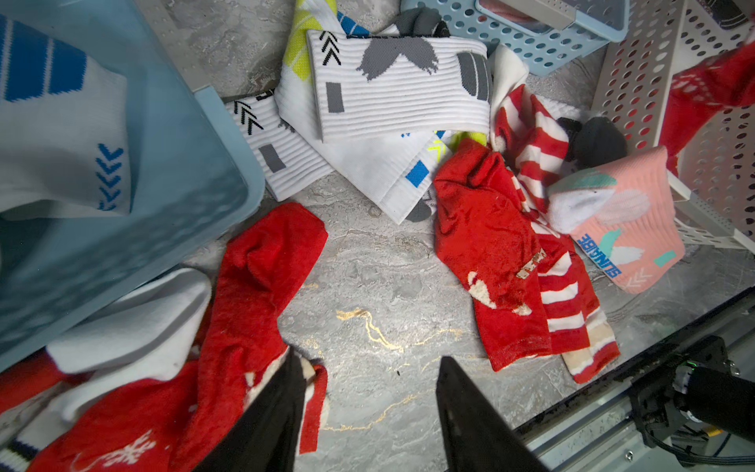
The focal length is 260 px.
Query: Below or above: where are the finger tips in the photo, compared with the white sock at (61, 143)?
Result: Below
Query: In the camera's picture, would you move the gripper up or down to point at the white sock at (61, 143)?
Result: Up
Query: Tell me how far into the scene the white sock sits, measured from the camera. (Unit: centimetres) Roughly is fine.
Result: 15 centimeters
